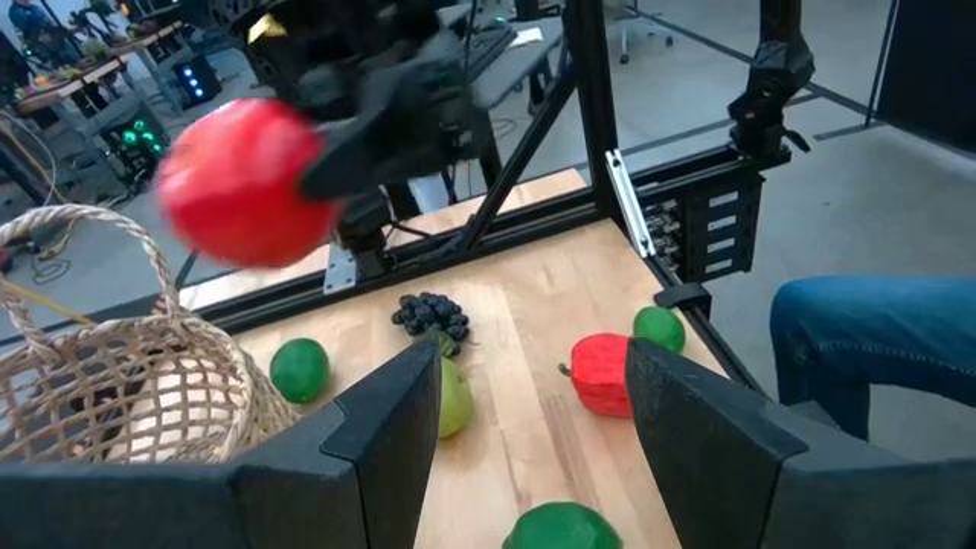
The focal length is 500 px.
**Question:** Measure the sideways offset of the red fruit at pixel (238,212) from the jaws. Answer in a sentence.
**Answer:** The lateral shift required before the jaws line up with the red fruit at pixel (238,212) is 121 millimetres left.

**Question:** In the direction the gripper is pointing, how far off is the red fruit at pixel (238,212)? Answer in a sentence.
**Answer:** Ignoring sideways offset, the red fruit at pixel (238,212) is ahead of the fingertips along the gripper's pointing direction by 113 millimetres.

